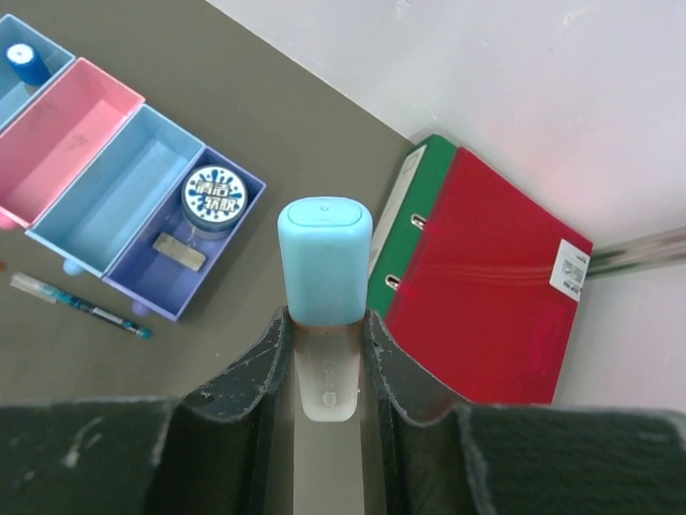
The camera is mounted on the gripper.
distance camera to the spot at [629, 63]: 0.360 m
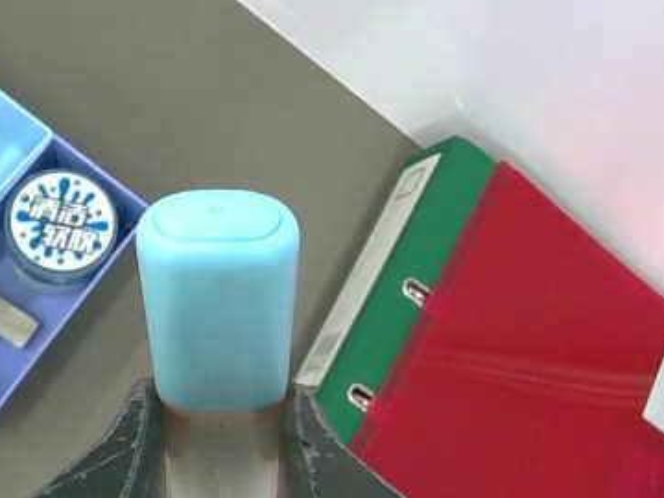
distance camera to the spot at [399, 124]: 0.593 m
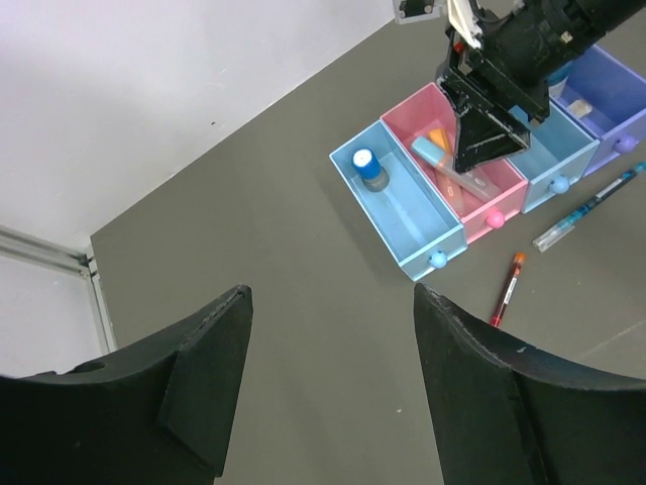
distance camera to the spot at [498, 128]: 0.324 m
